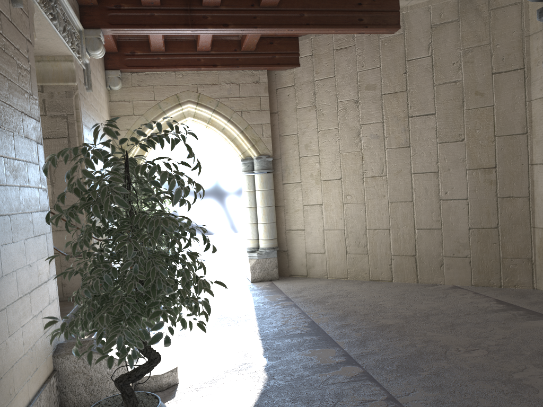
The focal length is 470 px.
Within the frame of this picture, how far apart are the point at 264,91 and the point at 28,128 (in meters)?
4.28

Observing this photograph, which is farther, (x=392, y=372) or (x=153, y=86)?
(x=153, y=86)

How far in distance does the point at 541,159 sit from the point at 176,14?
402 centimetres

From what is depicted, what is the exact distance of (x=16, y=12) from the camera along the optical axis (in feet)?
8.48

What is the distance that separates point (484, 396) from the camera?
8.86 ft

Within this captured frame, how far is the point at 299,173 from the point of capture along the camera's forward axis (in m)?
6.61

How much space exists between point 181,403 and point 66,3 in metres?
3.19

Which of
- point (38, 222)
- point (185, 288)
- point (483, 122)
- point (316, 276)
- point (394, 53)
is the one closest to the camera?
point (185, 288)

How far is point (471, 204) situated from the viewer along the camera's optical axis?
212 inches

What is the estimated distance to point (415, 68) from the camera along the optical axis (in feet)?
18.4

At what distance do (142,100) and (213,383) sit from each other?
14.1 feet

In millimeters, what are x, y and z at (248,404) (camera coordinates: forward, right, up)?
(2807, -135, -1068)

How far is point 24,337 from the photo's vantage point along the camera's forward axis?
2301mm

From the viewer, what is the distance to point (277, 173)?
6.82m

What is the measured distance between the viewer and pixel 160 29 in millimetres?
4693

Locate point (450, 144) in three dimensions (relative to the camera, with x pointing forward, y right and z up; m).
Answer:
(5.46, 2.09, 0.94)

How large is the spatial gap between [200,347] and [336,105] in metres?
3.76

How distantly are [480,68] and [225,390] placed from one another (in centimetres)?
442

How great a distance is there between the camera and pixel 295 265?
6.80 meters

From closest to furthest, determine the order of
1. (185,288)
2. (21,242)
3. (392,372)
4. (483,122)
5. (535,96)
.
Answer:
(185,288), (21,242), (392,372), (535,96), (483,122)

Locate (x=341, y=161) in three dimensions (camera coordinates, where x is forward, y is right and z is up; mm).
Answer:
(6241, 927, 851)

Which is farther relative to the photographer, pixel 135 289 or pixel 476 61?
pixel 476 61

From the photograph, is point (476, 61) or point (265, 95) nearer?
point (476, 61)
